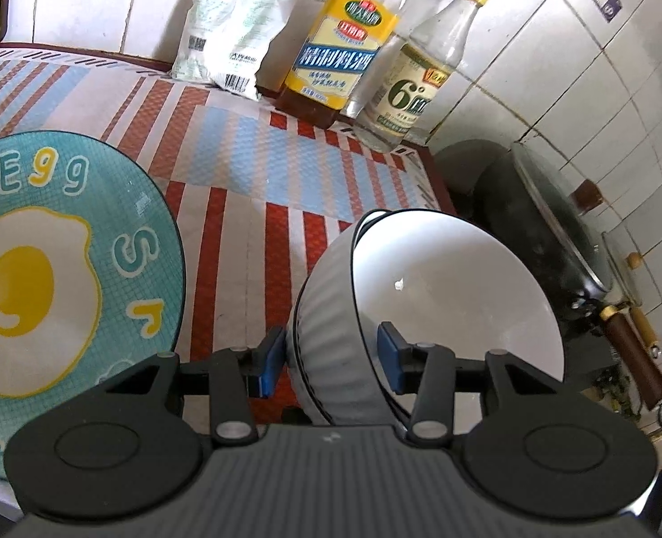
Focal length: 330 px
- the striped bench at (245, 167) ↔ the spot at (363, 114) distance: 7.2 inches
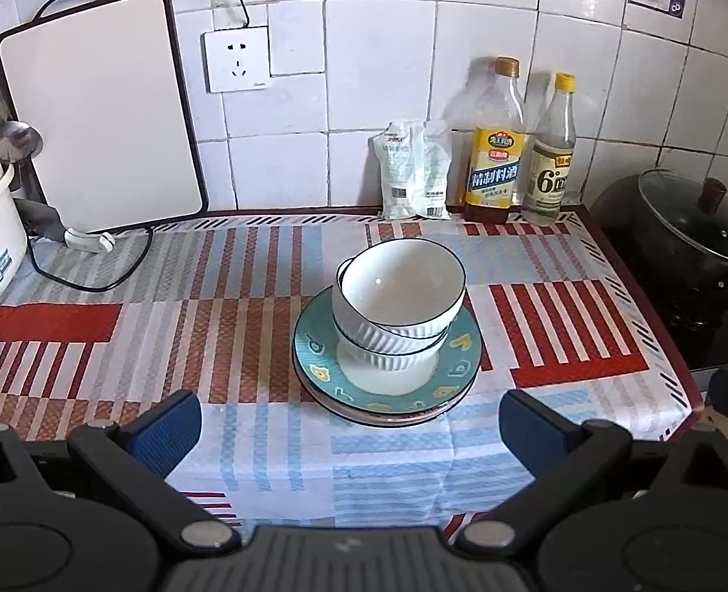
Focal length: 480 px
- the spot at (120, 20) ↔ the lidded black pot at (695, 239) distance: 33.2 inches
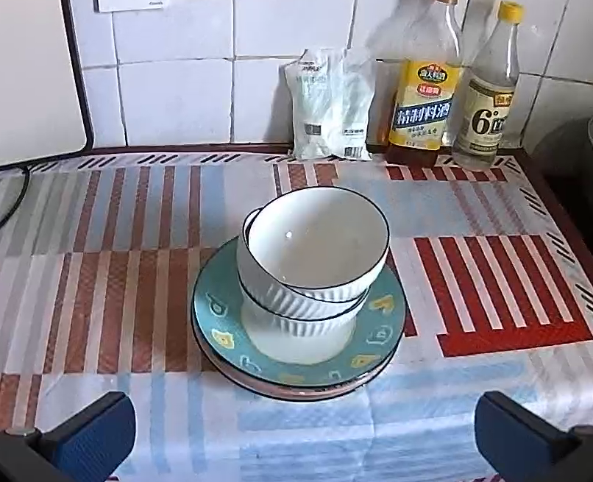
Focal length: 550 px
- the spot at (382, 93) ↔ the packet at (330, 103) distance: 3.3 inches
